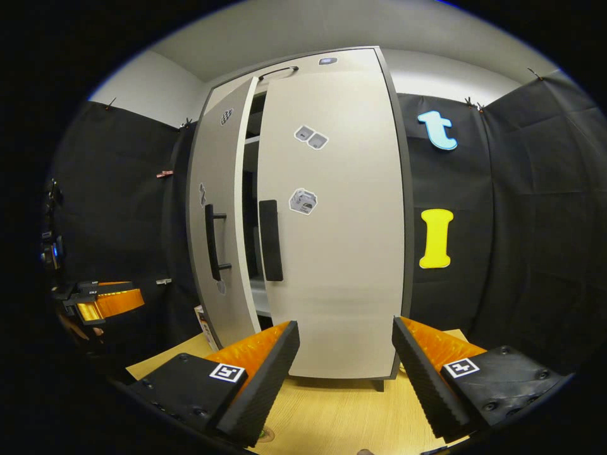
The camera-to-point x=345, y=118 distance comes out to twenty-nine centimetres.
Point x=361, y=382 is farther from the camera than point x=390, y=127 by sixteen centimetres.
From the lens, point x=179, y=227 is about one hundred eleven centimetres away.
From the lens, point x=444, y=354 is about seven centimetres away.
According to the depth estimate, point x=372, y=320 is thirty centimetres from the camera.
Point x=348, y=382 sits forty-four centimetres from the camera.
